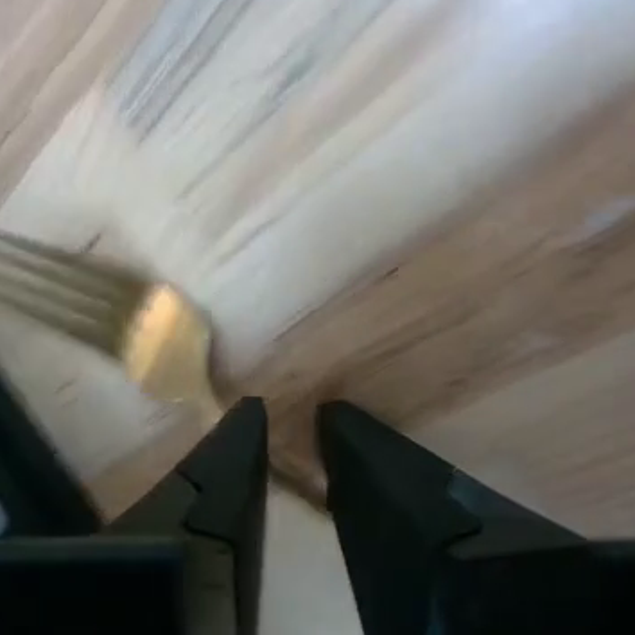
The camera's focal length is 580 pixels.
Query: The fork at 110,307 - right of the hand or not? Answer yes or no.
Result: No.
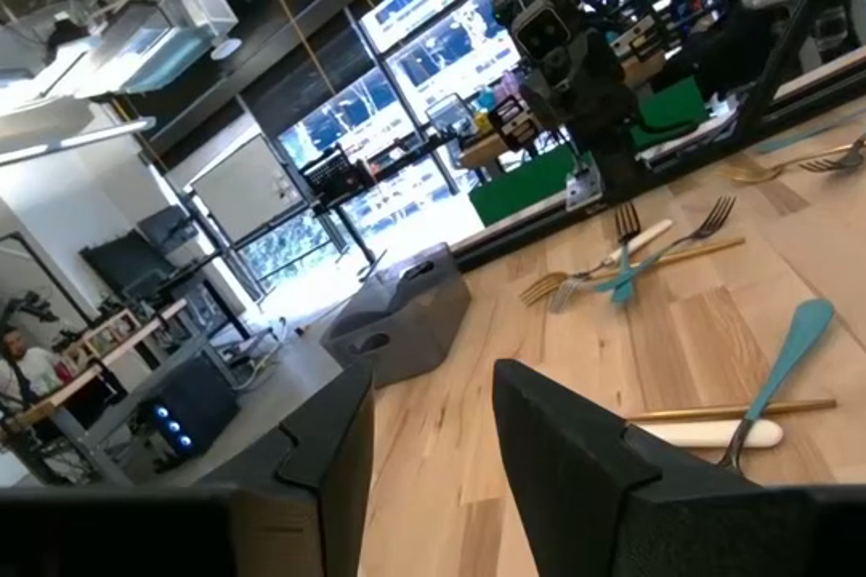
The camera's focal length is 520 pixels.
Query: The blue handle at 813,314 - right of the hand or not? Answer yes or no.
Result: Yes.
